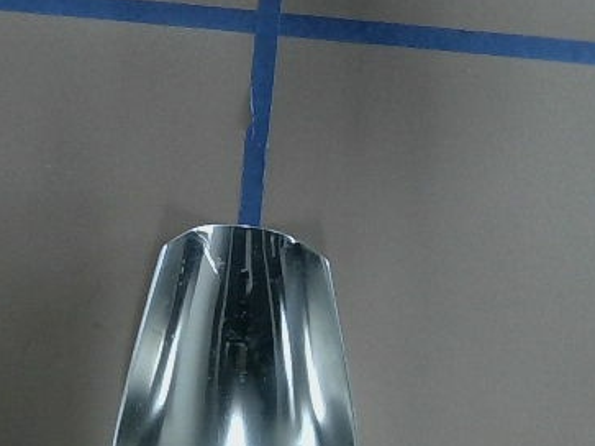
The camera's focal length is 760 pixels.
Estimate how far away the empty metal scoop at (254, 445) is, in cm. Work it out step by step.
Actual size ≈ 9.8 cm
Opposite edges: (115, 445), (353, 445)
Apparent size = 353 − 115 = 238 px
Depth = focal length × actual size ÷ apparent size = 760 × 9.8 ÷ 238 = 31.3 cm
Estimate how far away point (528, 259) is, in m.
0.336
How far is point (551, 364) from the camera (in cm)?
33.7
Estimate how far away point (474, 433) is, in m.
0.336
